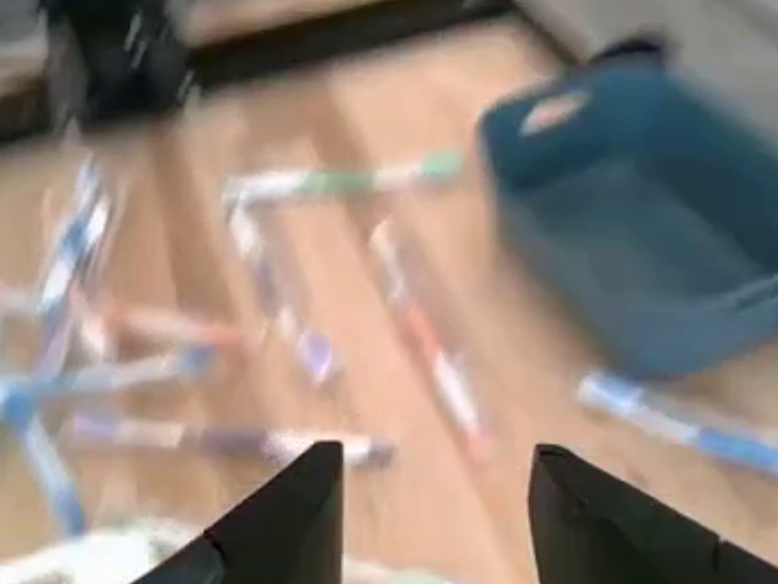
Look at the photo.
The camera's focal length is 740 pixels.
Can you tell if your hand is to the right of the teal bin at (671, 221)? Answer: no
On the screen, which way vertically is the toothbrush at (609, 392) from the teal bin at (671, 221)? Up or down? Answer: down
Looking at this photo, which direction (right or left) should the gripper shift to avoid the toothbrush at (609, 392)? Answer: left
